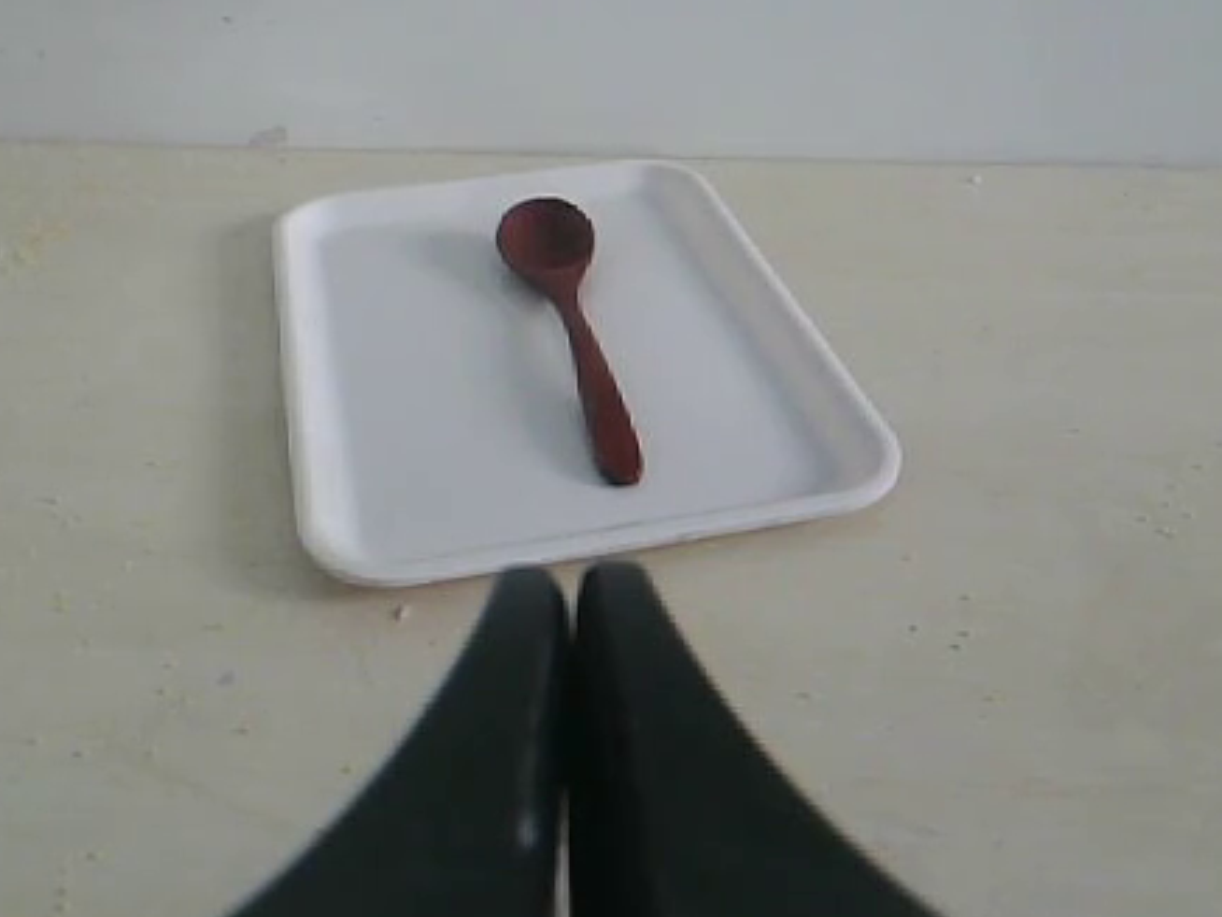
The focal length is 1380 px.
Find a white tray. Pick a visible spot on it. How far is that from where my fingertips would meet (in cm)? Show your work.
Where the fingertips would meet: at (575, 658), depth: about 12.0 cm
White tray: at (433, 408), depth: about 49.5 cm
Forward = object depth - fingertip depth = 49.5 - 12.0 = 37.5 cm
Right of the fingertips: about -5.3 cm
Down from the fingertips: about 1.0 cm
Distance = sqrt(forward^2 + right^2 + down^2) = sqrt(37.5^2 + (-5.3)^2 + 1.0^2) = 37.9 cm
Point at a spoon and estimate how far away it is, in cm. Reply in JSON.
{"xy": [545, 234], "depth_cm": 57.8}
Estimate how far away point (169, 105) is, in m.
0.685
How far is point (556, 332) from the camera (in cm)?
53.9
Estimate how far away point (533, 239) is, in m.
0.575
